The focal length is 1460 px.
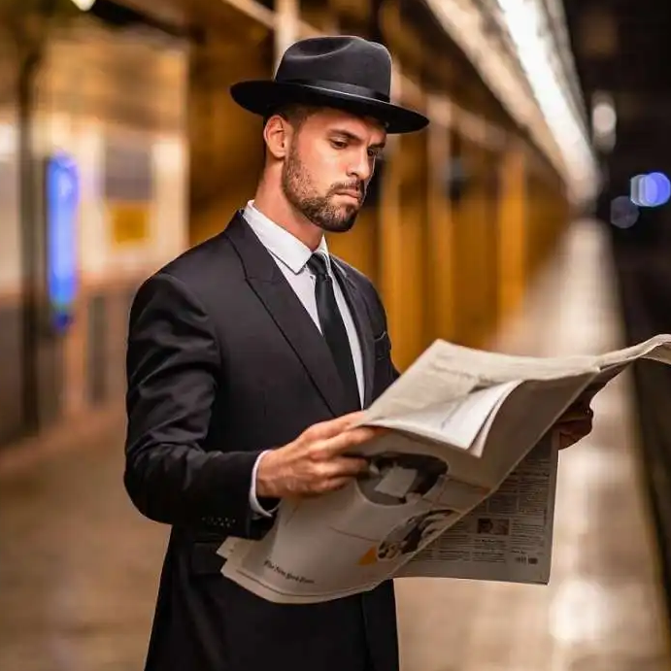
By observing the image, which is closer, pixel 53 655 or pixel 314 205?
pixel 314 205

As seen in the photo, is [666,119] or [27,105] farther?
[666,119]

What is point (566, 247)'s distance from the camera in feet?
173

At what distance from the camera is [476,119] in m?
15.4

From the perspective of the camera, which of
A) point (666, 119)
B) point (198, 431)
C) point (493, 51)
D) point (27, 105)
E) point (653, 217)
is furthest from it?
point (653, 217)

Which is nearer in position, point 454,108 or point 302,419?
point 302,419

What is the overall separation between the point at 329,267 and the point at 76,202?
7486 millimetres

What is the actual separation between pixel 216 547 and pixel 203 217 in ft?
10.8

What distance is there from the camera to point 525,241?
25551mm

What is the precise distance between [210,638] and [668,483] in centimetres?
622

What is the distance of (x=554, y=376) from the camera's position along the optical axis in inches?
67.3

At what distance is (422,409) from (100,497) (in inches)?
239

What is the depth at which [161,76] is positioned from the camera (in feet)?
36.5

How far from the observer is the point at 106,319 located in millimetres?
10357

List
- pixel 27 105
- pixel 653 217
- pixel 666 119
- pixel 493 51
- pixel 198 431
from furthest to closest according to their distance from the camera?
pixel 653 217 > pixel 666 119 > pixel 493 51 > pixel 27 105 > pixel 198 431

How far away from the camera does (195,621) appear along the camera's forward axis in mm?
2084

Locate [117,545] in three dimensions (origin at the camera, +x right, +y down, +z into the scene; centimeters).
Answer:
(-97, 93, 648)

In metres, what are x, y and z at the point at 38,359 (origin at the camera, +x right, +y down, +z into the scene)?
(-1.85, 0.15, 9.08)

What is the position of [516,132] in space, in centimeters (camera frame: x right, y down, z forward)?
(260, -292, 2112)

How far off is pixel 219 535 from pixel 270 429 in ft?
0.54

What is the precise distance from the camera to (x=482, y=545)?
207 cm

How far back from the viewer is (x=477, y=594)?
18.4 feet

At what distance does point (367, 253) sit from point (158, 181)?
4057 mm
